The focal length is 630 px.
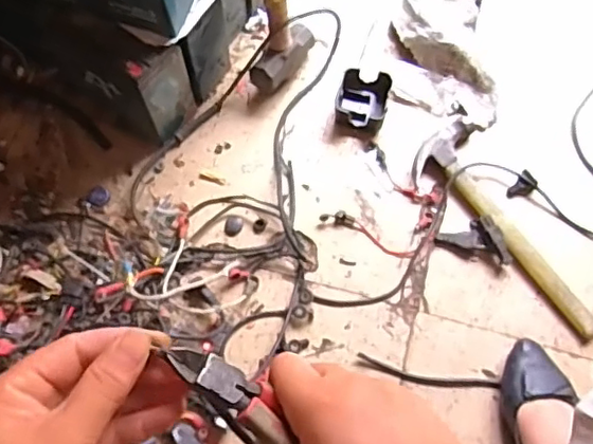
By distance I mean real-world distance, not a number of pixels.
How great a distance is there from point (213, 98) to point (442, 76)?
33.4 centimetres

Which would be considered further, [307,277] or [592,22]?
[592,22]

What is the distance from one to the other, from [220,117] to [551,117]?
0.480 metres

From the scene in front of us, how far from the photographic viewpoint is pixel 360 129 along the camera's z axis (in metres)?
0.897

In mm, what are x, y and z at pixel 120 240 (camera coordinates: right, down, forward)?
(-235, 24, 835)

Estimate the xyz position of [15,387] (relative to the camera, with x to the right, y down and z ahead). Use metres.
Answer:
(-0.129, 0.076, 0.290)

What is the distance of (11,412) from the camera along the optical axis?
0.924 ft

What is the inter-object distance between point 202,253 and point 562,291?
18.17 inches

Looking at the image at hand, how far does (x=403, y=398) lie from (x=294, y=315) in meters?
0.484

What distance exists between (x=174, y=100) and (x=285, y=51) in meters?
0.177

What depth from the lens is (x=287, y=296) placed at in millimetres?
815

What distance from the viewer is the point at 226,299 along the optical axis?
814 mm

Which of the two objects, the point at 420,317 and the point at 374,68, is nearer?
the point at 420,317

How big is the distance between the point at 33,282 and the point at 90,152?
19.7 cm

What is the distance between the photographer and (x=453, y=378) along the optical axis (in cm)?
78.3

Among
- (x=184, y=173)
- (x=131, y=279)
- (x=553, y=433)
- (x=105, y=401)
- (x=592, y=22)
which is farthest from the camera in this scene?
(x=592, y=22)

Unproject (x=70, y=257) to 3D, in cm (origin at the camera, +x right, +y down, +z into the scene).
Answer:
(-29.8, 4.7, 82.6)

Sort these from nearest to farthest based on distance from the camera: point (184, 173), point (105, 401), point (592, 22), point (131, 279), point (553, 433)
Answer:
point (105, 401), point (553, 433), point (131, 279), point (184, 173), point (592, 22)

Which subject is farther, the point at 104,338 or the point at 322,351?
the point at 322,351

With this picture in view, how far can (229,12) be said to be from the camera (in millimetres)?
932

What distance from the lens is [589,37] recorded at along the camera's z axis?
959mm

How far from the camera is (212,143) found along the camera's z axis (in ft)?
2.910

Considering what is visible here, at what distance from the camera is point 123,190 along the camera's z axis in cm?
86.2
